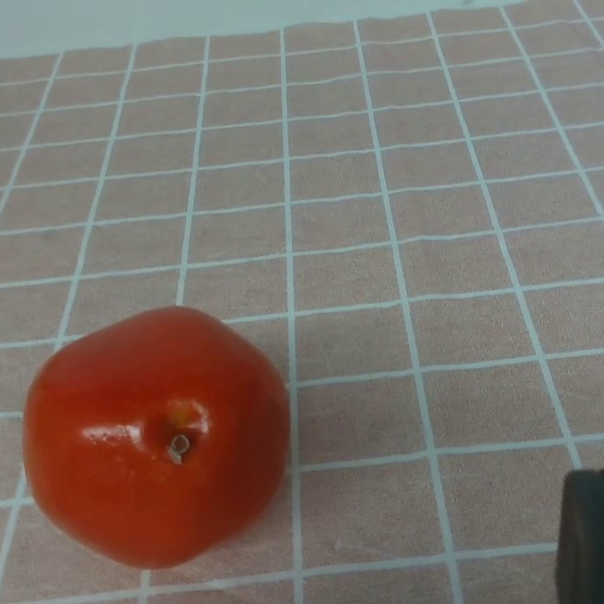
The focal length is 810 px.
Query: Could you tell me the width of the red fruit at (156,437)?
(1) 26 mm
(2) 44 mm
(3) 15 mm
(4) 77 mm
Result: (4)
